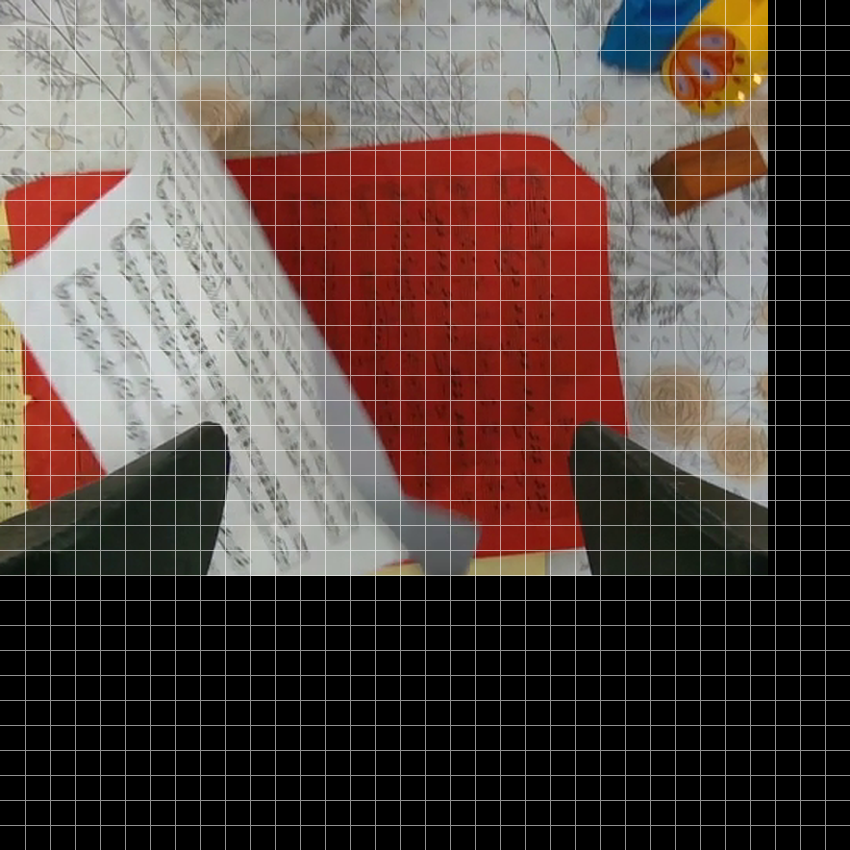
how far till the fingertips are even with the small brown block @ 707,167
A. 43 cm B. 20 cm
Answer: B
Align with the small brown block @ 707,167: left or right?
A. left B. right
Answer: B
